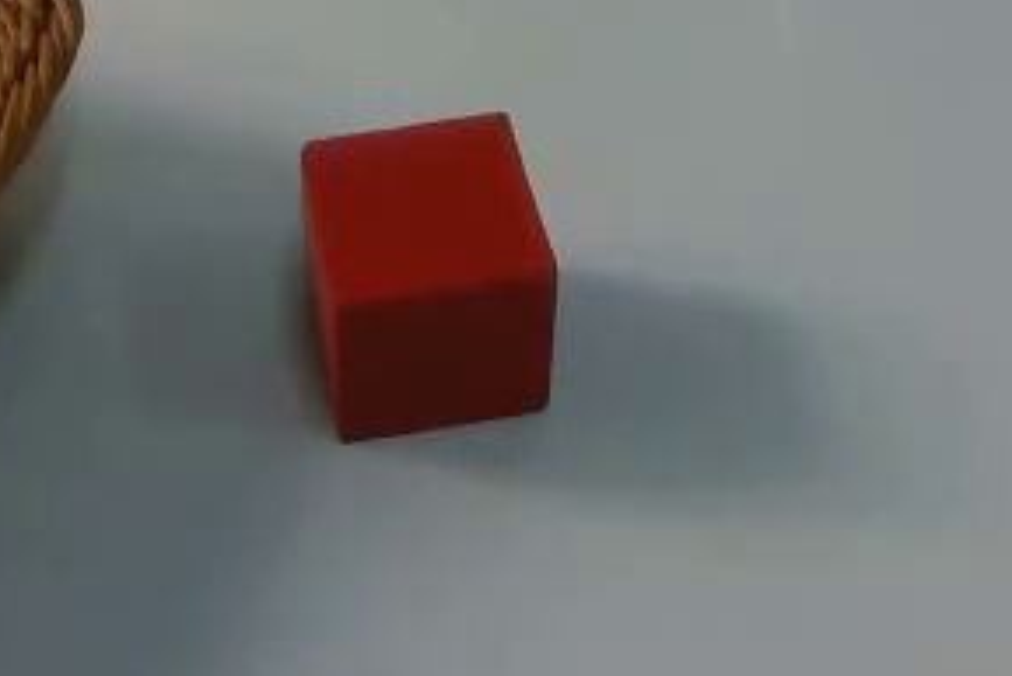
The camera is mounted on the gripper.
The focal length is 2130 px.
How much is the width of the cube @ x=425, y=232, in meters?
Somewhere near 0.051 m.
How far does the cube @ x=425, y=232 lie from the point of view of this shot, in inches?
It's roughly 18.4 in from the lens.
